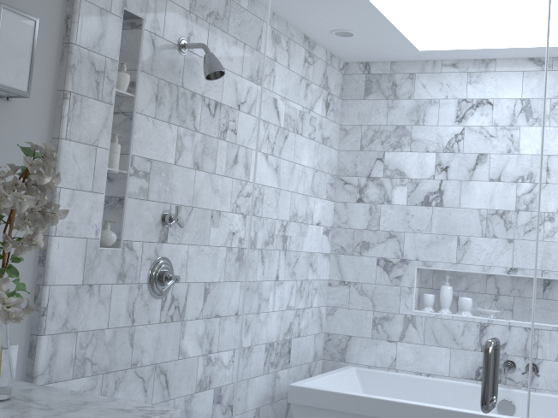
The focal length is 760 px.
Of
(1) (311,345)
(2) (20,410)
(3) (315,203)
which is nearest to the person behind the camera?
(2) (20,410)

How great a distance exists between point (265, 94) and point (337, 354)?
7.52 feet

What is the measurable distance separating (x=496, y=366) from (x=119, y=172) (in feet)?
10.7

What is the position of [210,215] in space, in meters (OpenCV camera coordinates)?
(-0.52, 0.05, 5.80)

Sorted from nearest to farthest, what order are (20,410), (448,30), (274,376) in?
(20,410), (274,376), (448,30)

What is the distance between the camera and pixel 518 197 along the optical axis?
6.22m

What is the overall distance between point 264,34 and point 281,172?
53.5 inches

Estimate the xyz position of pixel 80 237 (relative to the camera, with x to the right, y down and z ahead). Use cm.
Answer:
(-140, 20, 548)

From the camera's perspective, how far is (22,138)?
2.47 m

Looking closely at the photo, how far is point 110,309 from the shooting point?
5.22m

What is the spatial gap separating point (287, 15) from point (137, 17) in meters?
1.38

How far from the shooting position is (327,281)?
21.0 feet

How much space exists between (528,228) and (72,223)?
139 inches

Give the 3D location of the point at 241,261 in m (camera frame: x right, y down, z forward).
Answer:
(-0.28, 0.40, 5.77)

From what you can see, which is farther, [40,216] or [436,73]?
[436,73]

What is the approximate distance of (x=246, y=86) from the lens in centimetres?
652

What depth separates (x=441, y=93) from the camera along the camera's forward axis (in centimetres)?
691

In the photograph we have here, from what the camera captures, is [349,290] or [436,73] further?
[436,73]

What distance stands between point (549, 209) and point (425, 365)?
1658 millimetres

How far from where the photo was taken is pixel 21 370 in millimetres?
2525

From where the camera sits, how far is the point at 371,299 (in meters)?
6.18

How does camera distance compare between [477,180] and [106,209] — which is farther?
[477,180]

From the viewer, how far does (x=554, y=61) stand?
22.1ft
